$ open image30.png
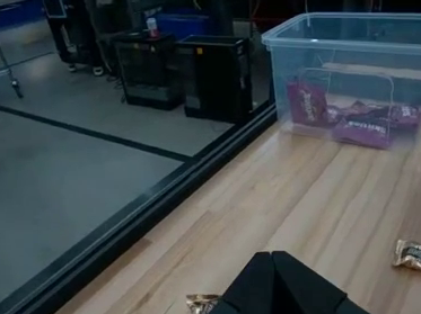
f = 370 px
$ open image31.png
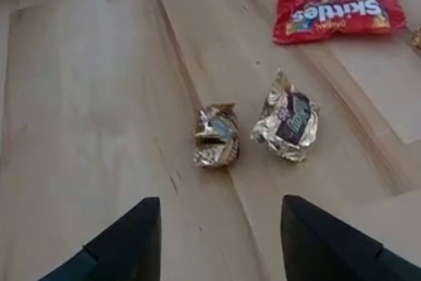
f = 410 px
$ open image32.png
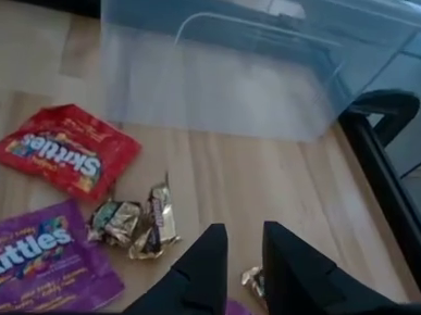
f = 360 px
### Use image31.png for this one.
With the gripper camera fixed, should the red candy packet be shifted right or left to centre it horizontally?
Left

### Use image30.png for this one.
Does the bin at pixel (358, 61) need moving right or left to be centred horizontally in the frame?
Left

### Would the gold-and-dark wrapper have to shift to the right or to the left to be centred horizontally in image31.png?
Left

